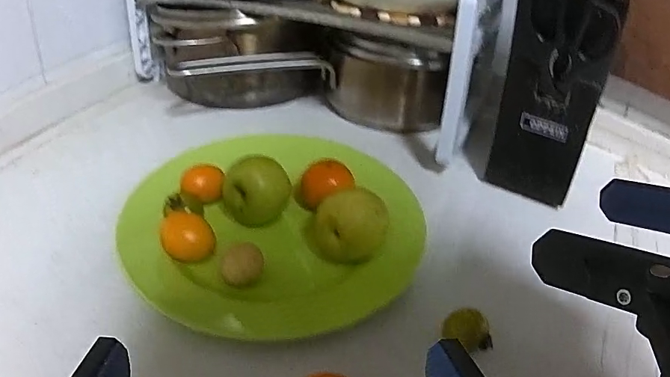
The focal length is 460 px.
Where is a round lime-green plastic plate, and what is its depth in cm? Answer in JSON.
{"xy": [305, 296], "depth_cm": 28.3}
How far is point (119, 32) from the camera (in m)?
0.532
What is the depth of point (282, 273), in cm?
30.5
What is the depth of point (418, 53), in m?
0.394
